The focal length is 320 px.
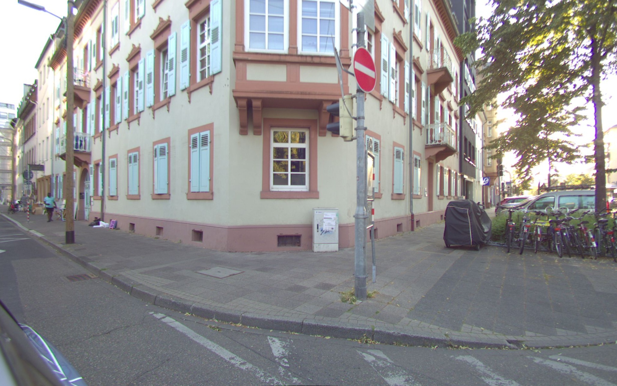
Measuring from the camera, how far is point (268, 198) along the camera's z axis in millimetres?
7970

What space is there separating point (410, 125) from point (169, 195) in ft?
30.1

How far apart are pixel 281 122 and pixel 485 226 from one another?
576 centimetres

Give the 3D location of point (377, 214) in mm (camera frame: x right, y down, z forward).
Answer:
(2271, 681, 9851)

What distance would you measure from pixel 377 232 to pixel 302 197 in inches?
120

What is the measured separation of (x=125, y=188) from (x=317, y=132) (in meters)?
9.46

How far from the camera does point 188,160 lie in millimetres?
9367

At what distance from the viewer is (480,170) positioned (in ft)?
110

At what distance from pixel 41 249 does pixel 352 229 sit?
30.6 feet

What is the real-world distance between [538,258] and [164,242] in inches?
394

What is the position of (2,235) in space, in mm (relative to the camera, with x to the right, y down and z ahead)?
(-12198, 1736, 12993)

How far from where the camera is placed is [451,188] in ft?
67.1

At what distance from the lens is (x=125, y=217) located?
1308 cm

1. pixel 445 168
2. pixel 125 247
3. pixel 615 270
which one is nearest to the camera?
pixel 615 270

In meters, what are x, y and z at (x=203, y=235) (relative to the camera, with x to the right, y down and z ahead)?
(-2.70, 1.15, 8.63)

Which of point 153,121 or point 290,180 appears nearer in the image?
point 290,180

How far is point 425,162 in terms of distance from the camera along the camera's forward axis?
587 inches

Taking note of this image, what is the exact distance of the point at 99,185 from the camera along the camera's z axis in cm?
1680

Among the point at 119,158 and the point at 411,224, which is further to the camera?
the point at 119,158

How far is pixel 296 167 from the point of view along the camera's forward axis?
12.8m

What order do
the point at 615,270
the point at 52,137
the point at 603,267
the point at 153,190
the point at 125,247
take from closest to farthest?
the point at 603,267 → the point at 615,270 → the point at 125,247 → the point at 153,190 → the point at 52,137

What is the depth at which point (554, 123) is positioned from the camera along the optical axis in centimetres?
1107

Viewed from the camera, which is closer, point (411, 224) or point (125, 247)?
point (125, 247)
